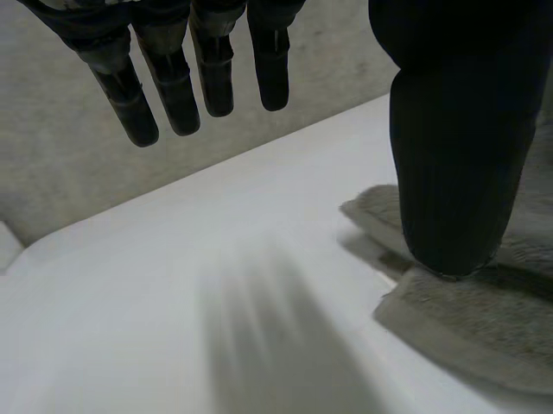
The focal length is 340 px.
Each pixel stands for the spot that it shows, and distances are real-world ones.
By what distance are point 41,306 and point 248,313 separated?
0.302 m

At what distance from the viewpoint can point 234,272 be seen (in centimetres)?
36.6

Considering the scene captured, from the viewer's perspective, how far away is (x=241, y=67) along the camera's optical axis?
65.5cm

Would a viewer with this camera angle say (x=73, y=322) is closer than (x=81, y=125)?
Yes

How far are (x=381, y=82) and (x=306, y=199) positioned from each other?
420 mm

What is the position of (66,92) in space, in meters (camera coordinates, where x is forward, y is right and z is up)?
(0.595, -0.372, 0.208)

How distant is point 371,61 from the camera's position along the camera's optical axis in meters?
0.717

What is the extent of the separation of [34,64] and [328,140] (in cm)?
52.4

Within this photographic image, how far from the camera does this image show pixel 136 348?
1.007 ft

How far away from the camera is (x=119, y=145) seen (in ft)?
2.130

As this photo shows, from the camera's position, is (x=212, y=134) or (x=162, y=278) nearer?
(x=162, y=278)

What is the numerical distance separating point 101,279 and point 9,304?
0.143 meters

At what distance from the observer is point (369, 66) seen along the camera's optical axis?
0.720 meters

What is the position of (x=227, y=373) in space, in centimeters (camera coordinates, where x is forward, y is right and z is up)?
(25.5, -3.7, -12.4)

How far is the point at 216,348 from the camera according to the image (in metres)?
0.279

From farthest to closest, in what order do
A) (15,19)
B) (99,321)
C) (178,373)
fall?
(15,19), (99,321), (178,373)

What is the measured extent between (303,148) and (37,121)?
0.481 meters

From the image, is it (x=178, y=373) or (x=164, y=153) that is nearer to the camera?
(x=178, y=373)

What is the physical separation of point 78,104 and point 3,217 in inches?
10.36

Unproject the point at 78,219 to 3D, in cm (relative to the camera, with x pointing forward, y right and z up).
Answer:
(67.7, -40.0, -1.9)

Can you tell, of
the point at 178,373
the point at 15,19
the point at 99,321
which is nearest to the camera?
the point at 178,373

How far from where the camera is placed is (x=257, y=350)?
26.7cm

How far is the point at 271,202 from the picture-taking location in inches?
19.52
